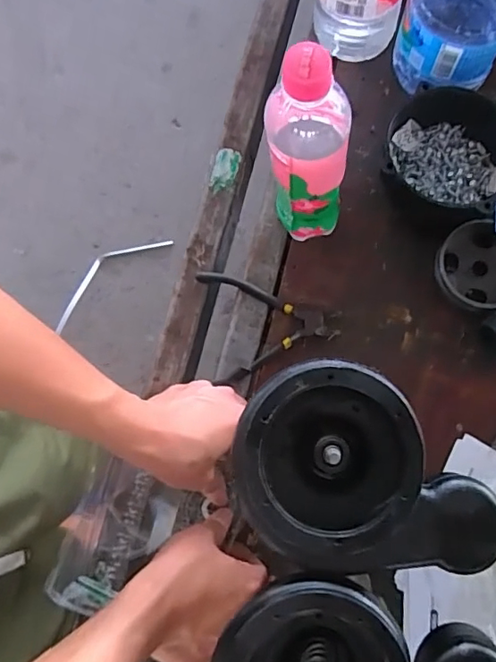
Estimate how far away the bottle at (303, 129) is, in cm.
42.5
